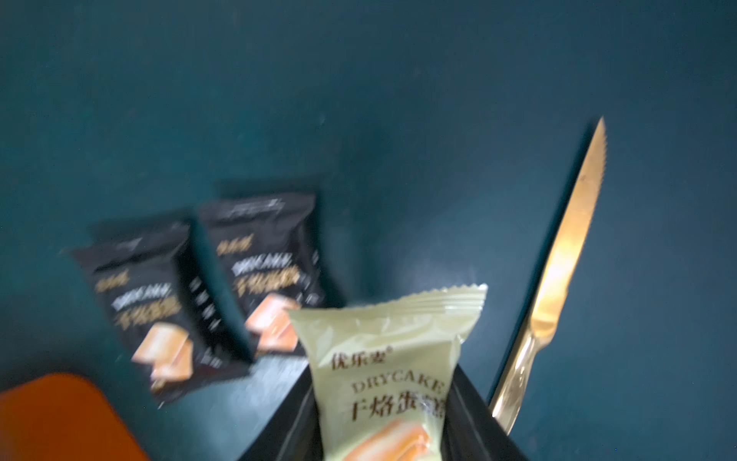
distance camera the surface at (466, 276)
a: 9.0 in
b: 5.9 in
b
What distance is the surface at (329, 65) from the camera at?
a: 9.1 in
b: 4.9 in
b
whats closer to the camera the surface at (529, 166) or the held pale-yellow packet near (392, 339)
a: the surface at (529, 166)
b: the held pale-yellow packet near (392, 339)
b
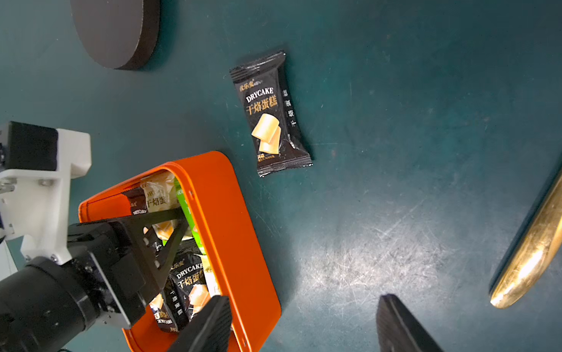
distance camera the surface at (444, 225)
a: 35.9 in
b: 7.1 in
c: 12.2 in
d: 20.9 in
b
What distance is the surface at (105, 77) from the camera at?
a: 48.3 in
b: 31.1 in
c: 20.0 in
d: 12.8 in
d
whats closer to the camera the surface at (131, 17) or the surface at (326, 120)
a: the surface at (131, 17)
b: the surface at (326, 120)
b
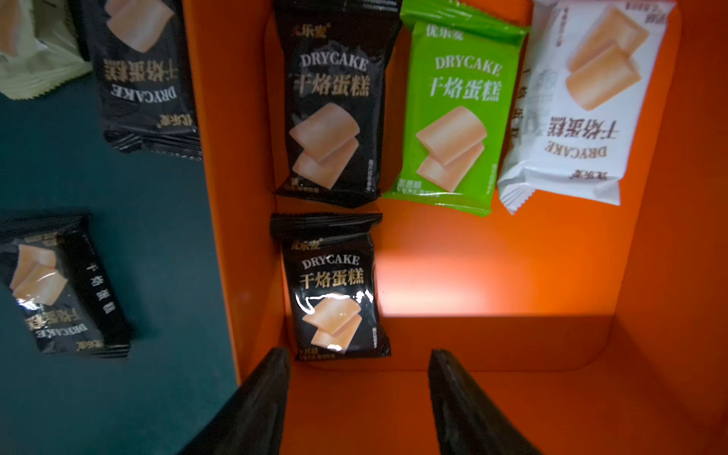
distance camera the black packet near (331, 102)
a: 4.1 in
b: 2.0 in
a
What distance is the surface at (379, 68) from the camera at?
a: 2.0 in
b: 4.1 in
b
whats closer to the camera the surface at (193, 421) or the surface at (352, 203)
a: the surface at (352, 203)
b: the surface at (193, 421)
a
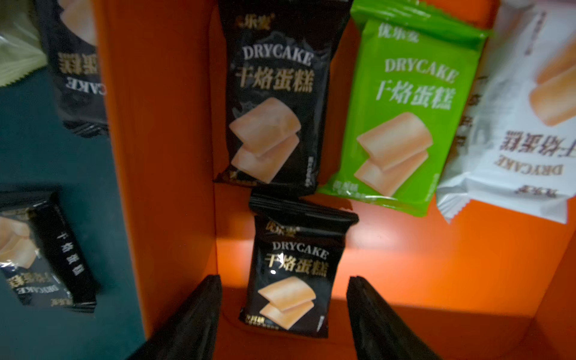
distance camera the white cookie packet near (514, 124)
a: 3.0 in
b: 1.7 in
a
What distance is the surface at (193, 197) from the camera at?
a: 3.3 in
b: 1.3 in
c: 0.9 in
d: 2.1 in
a
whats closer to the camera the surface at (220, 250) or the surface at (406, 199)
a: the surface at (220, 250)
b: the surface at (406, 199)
b
